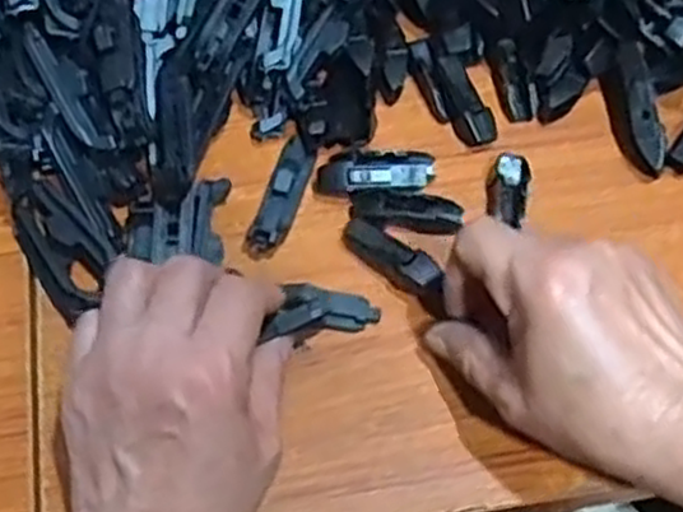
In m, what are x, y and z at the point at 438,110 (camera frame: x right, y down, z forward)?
(0.051, -0.077, 0.486)

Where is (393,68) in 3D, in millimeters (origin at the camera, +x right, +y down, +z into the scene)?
(27, -100, 489)

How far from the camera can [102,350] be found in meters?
0.345

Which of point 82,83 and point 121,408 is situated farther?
point 82,83

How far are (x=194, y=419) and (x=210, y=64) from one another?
197 millimetres

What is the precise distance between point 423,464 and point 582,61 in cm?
23.1

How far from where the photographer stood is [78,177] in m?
0.432

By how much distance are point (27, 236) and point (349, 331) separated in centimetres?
16.2

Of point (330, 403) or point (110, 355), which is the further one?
point (330, 403)

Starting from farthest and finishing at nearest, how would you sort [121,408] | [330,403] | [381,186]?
[381,186]
[330,403]
[121,408]

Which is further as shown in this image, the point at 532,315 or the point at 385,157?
the point at 385,157

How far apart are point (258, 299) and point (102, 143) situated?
0.126 metres

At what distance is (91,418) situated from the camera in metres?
0.338

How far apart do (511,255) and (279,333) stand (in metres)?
0.109

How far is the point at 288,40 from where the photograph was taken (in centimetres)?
45.6

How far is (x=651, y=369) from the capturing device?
33.5 centimetres

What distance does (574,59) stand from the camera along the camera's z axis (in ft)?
1.603

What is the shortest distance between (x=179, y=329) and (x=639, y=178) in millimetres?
258

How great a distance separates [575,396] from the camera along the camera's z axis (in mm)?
338

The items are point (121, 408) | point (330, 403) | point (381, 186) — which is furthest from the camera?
point (381, 186)

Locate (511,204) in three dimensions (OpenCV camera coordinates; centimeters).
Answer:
(8.3, -2.5, 45.0)

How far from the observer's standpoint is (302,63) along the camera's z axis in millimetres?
458

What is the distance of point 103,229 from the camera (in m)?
0.431
